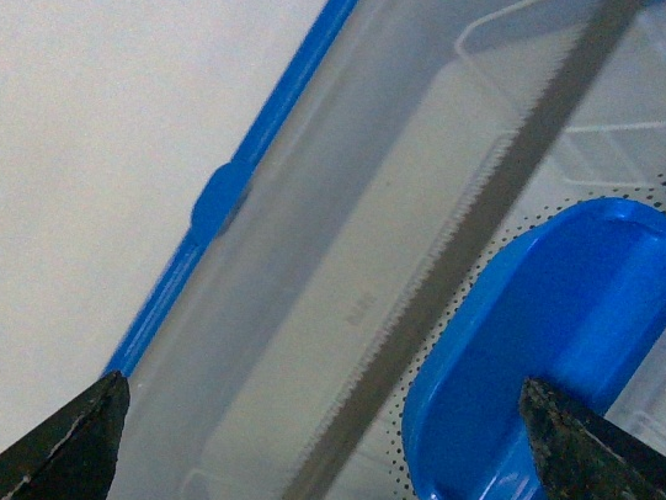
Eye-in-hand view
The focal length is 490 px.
Q: Along the approach direction, how far must the gripper still advance to reach the handle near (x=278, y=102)?
A: Around 0.384 m.
Q: How far should the hand move laterally to line up with the handle?
A: Left 0.008 m.
